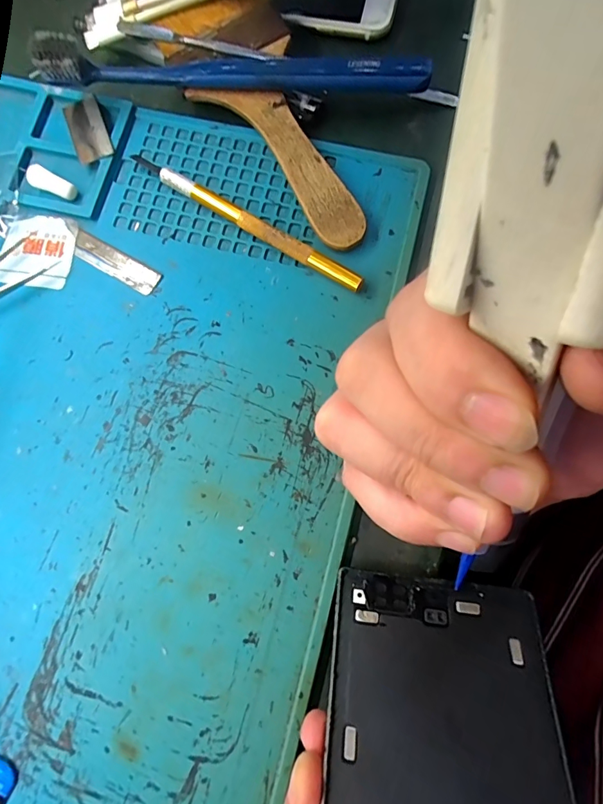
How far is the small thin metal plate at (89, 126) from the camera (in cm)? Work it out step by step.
Opposite edges: (78, 100), (99, 160)
Physical size across the view ≈ 3.3 cm
Size in pixels = √((99 - 78)² + (160 - 100)²) = 64 px
Focal length ≈ 420 px
Distance = focal length · physical size / size in pixels = 420 · 3.3 / 64 = 21.7 cm
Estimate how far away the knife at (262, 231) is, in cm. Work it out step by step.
Opposite edges: (131, 157), (362, 287)
Physical size across the view ≈ 13.0 cm
Size in pixels = √((362 - 131)² + (287 - 157)²) = 265 px
Distance = focal length · physical size / size in pixels = 420 · 13.0 / 265 = 20.6 cm
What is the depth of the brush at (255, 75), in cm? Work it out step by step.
Opposite edges: (32, 55), (428, 88)
Physical size across the view ≈ 20.0 cm
Size in pixels = √((428 - 32)² + (88 - 55)²) = 397 px
Distance = focal length · physical size / size in pixels = 420 · 20.0 / 397 = 21.2 cm
